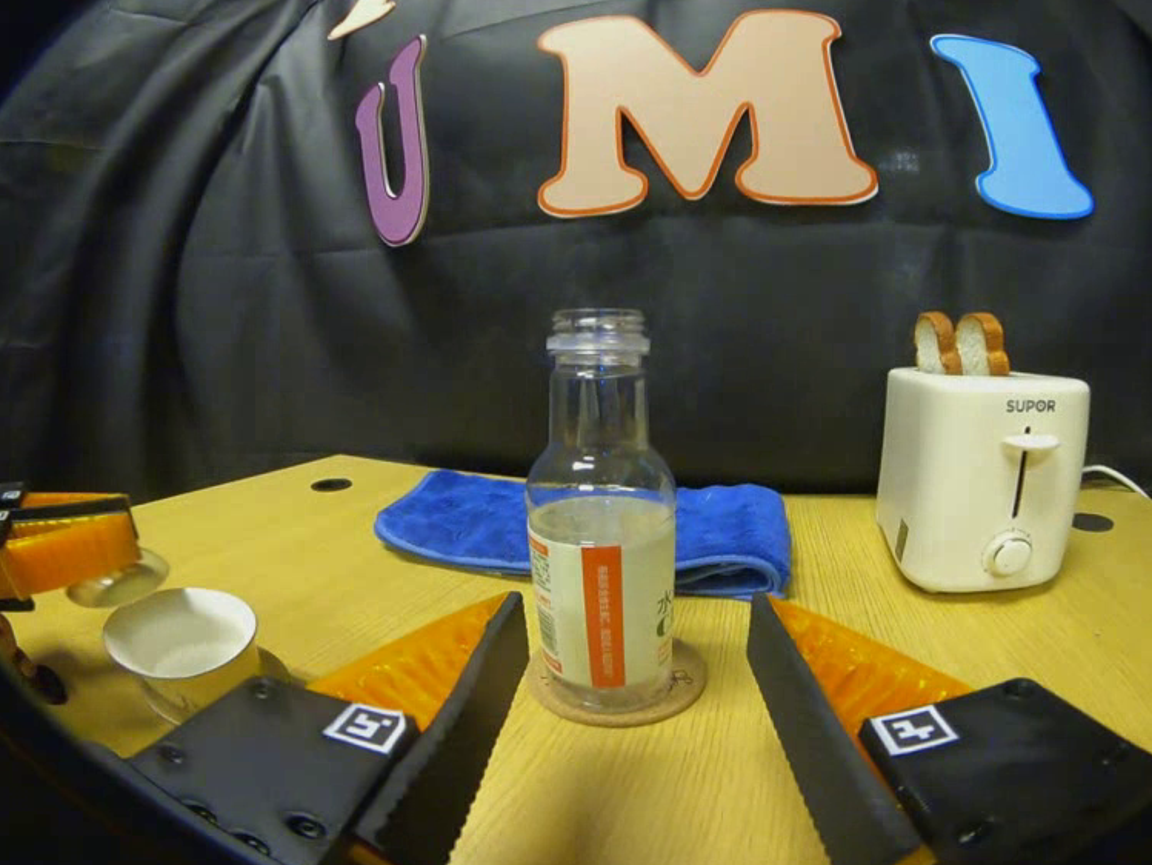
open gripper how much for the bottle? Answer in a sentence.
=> The breadth of the bottle is about 5.4 cm.
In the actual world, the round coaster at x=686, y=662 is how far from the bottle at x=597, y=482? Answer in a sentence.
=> The distance separating the round coaster at x=686, y=662 and the bottle at x=597, y=482 is roughly 13.4 cm.
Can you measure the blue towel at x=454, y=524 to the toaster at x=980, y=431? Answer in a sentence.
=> The straight-line distance between the blue towel at x=454, y=524 and the toaster at x=980, y=431 is 38.2 cm.
